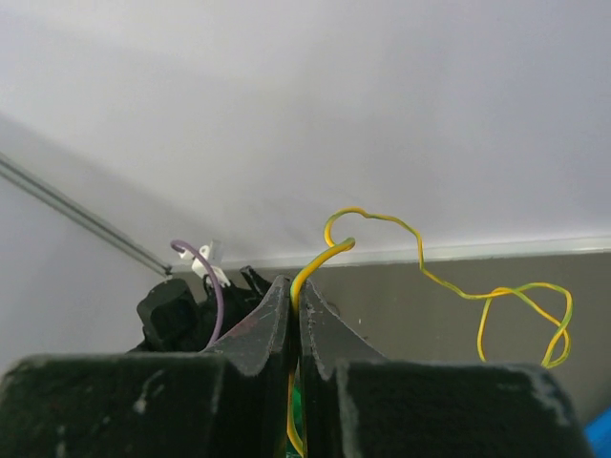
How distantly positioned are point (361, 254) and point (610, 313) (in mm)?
415

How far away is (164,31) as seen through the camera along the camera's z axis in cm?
44.9

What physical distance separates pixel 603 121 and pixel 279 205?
1.624 ft

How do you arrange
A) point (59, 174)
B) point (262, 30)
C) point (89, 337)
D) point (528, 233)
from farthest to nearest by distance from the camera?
point (89, 337) → point (59, 174) → point (528, 233) → point (262, 30)

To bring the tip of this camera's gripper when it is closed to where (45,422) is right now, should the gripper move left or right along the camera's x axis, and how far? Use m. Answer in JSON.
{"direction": "left", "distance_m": 0.018}

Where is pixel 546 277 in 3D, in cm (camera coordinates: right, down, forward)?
(38.6, 7.2, 59.2)

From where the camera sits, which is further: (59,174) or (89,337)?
(89,337)

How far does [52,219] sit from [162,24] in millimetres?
597

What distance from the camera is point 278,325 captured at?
0.311 ft

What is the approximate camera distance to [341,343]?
83mm

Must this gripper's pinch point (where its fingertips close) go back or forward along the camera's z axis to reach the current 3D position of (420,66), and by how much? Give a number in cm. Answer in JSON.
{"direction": "forward", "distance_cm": 27.5}

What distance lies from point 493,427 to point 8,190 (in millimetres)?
966

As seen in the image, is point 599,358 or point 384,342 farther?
point 384,342

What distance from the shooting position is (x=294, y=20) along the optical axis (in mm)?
407

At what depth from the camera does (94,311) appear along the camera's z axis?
90.2 cm

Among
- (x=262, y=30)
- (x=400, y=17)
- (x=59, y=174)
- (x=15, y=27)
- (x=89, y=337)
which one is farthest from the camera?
(x=89, y=337)

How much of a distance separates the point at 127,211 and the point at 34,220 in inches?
7.32

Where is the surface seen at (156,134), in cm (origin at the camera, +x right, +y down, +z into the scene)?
(-24.5, -16.1, 61.1)

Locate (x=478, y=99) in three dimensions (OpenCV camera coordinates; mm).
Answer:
(208, -159, 445)

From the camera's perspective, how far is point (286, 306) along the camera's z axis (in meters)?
0.11

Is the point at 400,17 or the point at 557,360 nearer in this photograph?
the point at 400,17

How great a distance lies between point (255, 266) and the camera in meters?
0.91

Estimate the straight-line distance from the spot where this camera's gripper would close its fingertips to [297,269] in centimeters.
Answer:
69.8

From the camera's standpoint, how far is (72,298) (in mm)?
859

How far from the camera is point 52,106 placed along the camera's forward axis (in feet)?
1.97

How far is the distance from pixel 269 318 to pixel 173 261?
102.1 centimetres

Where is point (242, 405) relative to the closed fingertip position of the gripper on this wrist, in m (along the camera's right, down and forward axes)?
(-0.003, -0.001, -0.109)
